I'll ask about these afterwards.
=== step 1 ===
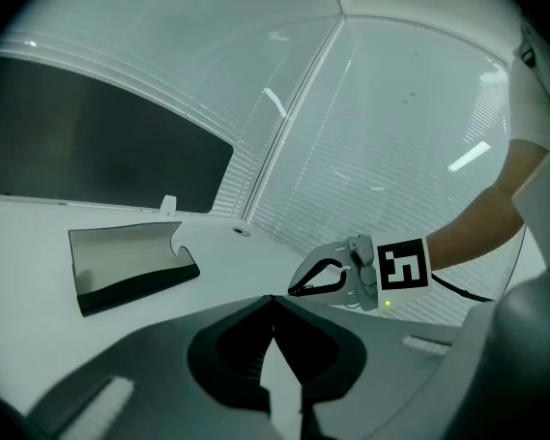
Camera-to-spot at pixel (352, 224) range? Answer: roughly 47.7 centimeters
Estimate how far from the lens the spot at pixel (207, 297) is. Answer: roughly 18.3 centimeters
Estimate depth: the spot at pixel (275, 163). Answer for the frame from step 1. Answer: roughly 63.3 centimeters
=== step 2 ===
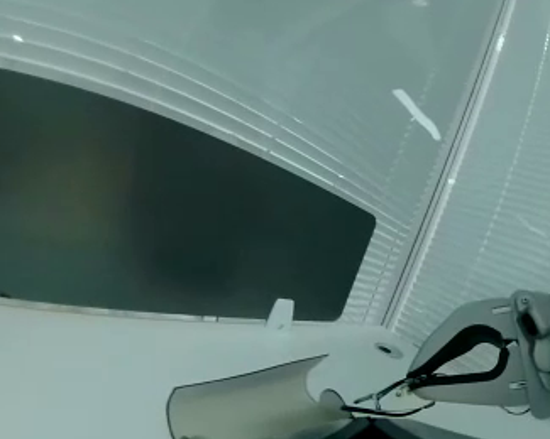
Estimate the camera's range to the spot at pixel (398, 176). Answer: roughly 54.0 centimeters
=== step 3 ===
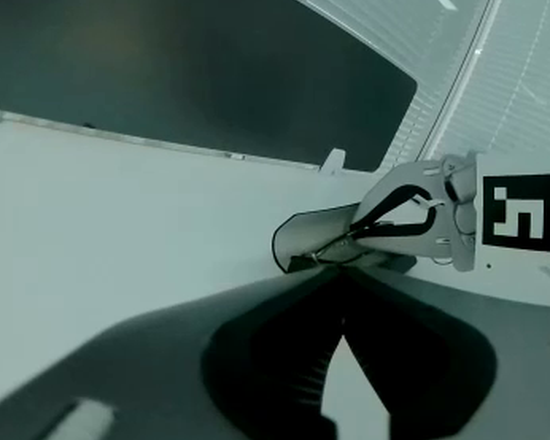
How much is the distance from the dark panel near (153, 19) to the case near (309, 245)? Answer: roughly 30.0 centimeters
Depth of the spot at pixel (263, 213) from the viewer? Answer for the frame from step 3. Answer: roughly 29.5 centimeters
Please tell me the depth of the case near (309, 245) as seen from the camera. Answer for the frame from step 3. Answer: roughly 25.4 centimeters
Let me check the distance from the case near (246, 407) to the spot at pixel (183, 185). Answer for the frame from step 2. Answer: roughly 25.8 centimeters
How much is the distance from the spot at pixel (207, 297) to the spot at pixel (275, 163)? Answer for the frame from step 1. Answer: roughly 58.7 centimeters
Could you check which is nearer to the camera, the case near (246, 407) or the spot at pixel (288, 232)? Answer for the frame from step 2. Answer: the case near (246, 407)
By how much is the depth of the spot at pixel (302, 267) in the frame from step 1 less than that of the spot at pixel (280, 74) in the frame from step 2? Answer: 17.8 centimeters
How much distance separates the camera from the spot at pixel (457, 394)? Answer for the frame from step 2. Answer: roughly 12.9 centimeters
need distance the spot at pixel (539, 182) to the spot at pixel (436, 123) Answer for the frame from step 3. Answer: roughly 58.4 centimeters
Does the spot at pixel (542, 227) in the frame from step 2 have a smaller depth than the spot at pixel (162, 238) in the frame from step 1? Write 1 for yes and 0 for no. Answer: 0
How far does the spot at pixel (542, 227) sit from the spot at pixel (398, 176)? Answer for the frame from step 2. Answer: roughly 34.7 centimeters
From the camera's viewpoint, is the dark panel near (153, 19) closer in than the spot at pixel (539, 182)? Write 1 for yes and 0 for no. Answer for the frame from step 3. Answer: 0
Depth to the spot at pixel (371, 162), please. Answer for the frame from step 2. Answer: roughly 50.1 centimeters
